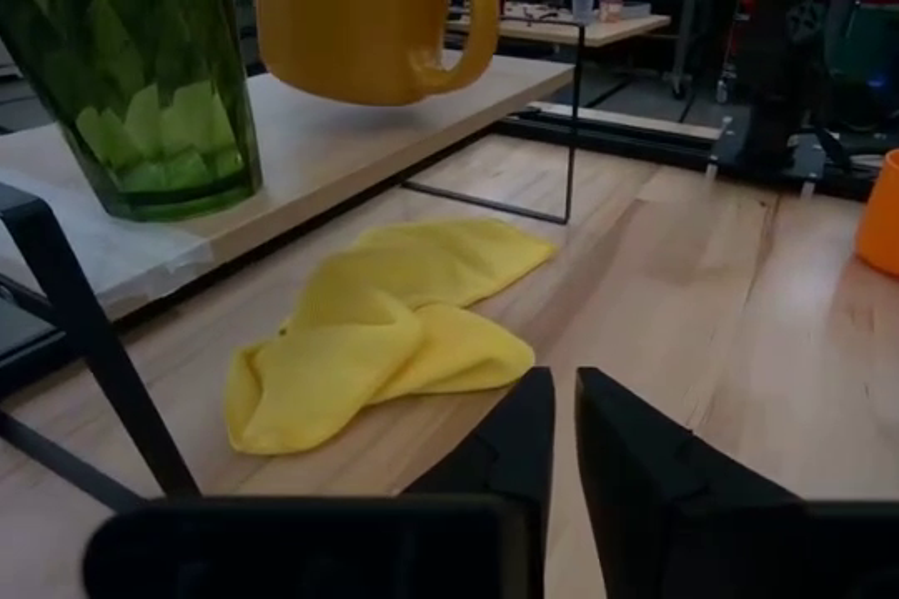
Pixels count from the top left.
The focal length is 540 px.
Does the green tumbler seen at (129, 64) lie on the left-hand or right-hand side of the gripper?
left
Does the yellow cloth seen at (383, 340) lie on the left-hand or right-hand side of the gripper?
left
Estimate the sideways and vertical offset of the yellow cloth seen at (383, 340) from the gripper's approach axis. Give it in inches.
3.6 inches to the left, 2.8 inches down
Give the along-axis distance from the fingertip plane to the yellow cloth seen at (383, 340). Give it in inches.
about 7.5 inches
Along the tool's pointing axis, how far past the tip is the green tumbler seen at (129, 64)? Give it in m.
about 0.104 meters
